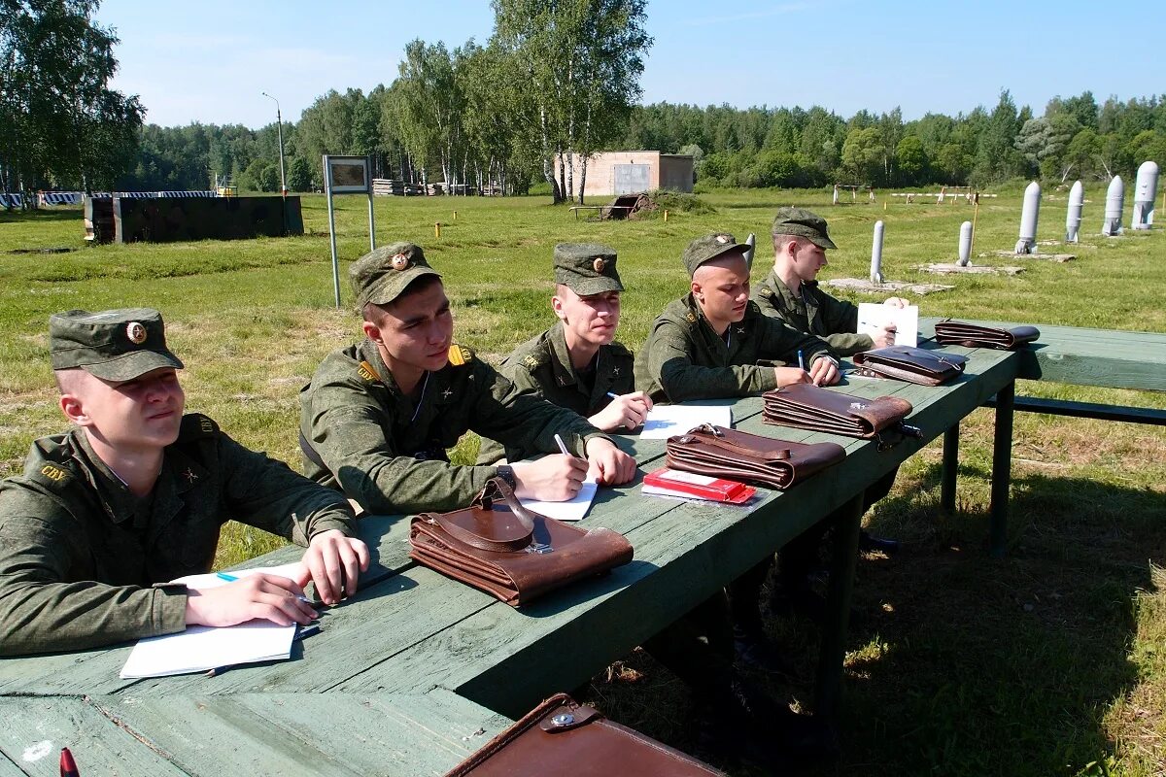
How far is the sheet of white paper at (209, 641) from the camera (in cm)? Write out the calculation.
Edge pixels: (131, 651), (297, 630)
True size ≈ 27.2 cm
Apparent size = √((297 − 131)² + (651 − 630)²) = 167 px
Focal length ≈ 940 px
Depth = focal length × true size ÷ apparent size = 940 × 27.2 ÷ 167 = 153.1 cm
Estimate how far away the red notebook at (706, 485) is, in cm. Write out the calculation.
Edge pixels: (643, 478), (754, 495)
True size ≈ 27.9 cm
Apparent size = √((754 − 643)² + (495 − 478)²) = 112 px
Depth = focal length × true size ÷ apparent size = 940 × 27.9 ÷ 112 = 234.2 cm
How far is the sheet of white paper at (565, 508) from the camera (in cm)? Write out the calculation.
Edge pixels: (526, 508), (597, 483)
True size ≈ 17.7 cm
Apparent size = √((597 − 526)² + (508 − 483)²) = 75 px
Depth = focal length × true size ÷ apparent size = 940 × 17.7 ÷ 75 = 221.8 cm
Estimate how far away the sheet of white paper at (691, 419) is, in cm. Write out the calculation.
Edge pixels: (644, 423), (732, 418)
True size ≈ 29.5 cm
Apparent size = √((732 − 644)² + (423 − 418)²) = 88 px
Depth = focal length × true size ÷ apparent size = 940 × 29.5 ÷ 88 = 315.1 cm
